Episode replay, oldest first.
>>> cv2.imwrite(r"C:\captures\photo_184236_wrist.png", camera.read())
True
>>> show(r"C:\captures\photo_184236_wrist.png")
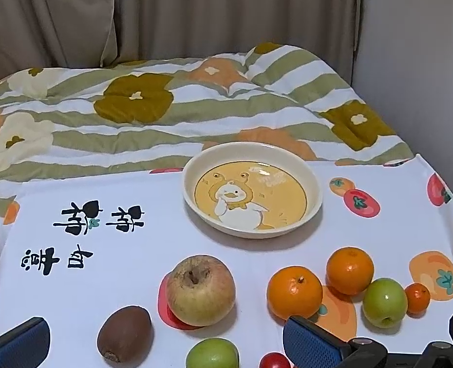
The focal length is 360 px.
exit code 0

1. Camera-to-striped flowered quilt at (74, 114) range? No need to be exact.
1.06m
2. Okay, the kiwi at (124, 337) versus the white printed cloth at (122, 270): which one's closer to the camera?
The kiwi
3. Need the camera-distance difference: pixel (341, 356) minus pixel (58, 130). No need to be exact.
-0.88m
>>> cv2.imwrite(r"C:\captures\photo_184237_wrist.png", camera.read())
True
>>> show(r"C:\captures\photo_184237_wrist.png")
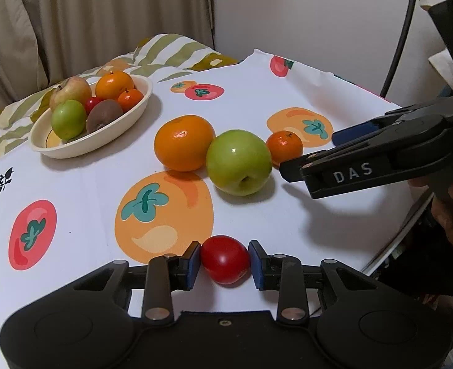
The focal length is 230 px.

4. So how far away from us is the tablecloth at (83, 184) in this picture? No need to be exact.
0.21m
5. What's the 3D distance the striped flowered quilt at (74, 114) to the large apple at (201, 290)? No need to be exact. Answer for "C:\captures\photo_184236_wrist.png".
0.91m
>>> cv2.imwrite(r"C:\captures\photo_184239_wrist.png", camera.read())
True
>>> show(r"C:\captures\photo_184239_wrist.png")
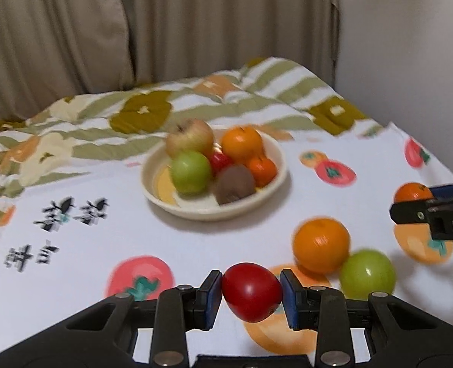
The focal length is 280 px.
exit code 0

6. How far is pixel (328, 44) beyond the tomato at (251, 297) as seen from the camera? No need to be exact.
1.16m
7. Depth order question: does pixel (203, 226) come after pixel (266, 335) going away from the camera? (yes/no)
Yes
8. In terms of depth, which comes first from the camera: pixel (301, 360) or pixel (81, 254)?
Pixel (301, 360)
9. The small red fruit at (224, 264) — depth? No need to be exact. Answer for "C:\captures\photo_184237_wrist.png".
0.13m
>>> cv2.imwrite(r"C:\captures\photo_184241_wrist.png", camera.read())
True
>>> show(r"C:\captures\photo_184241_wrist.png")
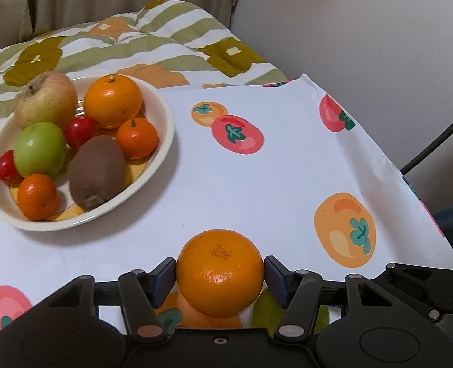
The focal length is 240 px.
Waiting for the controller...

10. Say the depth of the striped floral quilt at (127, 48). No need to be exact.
0.61m
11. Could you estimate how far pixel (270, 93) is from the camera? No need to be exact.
0.34m
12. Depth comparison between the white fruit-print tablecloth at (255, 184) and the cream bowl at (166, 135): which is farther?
The white fruit-print tablecloth
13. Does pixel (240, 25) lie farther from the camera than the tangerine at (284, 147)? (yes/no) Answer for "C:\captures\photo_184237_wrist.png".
Yes
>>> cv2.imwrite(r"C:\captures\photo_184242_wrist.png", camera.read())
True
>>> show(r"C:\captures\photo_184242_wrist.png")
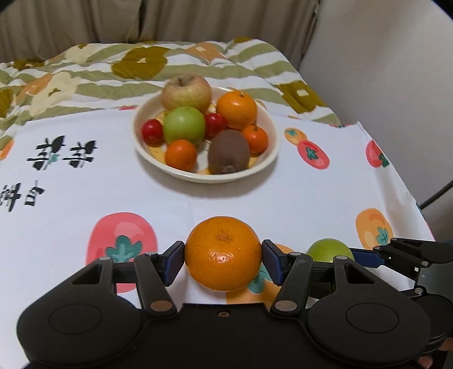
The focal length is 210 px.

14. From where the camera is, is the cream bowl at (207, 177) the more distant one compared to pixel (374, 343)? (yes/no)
Yes
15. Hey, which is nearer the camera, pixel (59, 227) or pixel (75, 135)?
Pixel (59, 227)
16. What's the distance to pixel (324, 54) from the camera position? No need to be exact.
0.91m
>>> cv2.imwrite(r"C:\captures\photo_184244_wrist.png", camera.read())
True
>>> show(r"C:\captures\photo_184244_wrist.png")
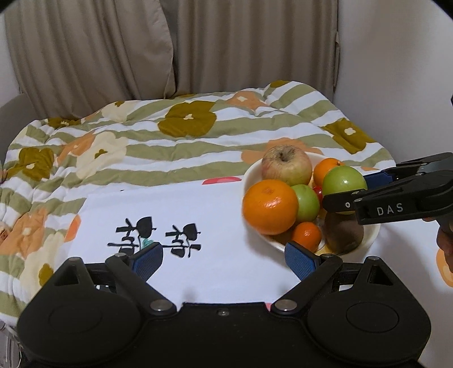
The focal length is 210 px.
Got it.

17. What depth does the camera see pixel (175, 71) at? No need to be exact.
1.01m
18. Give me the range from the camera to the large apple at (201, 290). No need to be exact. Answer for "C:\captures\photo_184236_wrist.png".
0.34m
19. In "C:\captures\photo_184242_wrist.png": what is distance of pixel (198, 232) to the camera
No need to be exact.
0.14m
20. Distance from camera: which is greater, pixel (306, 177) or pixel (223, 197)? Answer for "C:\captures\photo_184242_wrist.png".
Pixel (306, 177)
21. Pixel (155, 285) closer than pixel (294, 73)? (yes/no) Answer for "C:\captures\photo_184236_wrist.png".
Yes
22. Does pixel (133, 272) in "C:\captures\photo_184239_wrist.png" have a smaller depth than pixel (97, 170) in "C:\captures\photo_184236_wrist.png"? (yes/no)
Yes
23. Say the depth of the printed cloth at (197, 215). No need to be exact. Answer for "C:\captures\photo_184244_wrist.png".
0.29m
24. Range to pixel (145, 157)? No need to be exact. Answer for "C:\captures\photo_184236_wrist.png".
0.91m
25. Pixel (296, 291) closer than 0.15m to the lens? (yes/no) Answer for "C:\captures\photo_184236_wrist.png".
No
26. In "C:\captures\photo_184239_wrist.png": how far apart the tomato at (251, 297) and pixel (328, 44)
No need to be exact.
1.50m
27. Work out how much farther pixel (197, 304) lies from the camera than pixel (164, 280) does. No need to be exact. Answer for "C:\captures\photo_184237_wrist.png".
0.06m
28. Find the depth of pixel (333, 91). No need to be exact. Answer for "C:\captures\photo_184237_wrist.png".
0.26m
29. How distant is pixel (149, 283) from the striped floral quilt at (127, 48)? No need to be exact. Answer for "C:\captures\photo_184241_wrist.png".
0.74m
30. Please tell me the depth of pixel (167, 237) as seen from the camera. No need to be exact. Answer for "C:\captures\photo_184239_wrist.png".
0.32m
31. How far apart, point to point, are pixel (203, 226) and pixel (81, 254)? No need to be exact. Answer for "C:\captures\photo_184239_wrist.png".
0.16m
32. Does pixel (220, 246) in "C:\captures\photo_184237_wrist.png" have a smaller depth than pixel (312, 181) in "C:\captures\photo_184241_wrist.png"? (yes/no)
Yes
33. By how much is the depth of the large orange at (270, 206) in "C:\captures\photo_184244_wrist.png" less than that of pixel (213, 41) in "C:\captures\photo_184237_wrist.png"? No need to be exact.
1.10m
